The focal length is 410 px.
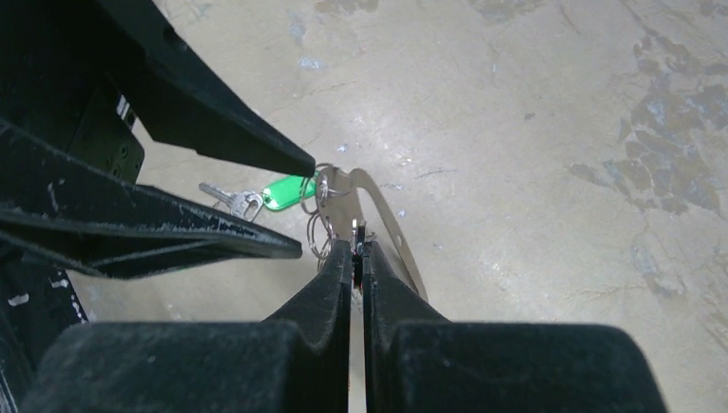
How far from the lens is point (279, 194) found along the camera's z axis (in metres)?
0.316

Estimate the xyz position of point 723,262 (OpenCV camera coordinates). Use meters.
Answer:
(0.267, 0.041, 0.303)

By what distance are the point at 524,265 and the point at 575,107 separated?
0.479 ft

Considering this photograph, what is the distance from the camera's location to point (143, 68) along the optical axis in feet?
0.450

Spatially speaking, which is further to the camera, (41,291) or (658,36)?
(658,36)

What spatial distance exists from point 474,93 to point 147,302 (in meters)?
0.303

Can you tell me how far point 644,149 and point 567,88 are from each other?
0.257 feet

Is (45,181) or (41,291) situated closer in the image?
(45,181)

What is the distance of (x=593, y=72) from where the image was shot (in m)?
0.355

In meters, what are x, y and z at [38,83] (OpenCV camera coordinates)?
(-0.095, -0.036, 0.118)

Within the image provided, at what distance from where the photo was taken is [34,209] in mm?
100

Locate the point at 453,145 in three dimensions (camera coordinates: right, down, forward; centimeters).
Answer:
(7.2, -4.9, 33.3)

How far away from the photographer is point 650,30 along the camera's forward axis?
368mm

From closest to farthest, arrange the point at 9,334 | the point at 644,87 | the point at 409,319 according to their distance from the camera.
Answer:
the point at 409,319, the point at 9,334, the point at 644,87

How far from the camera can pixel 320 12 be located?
375mm

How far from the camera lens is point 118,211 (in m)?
0.120

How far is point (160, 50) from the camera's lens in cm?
13.7

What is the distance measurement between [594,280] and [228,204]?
10.94 inches

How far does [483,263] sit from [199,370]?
11.45 inches

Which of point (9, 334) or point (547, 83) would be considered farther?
point (547, 83)

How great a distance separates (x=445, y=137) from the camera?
1.100ft

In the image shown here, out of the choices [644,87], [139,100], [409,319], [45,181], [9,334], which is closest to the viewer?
[409,319]
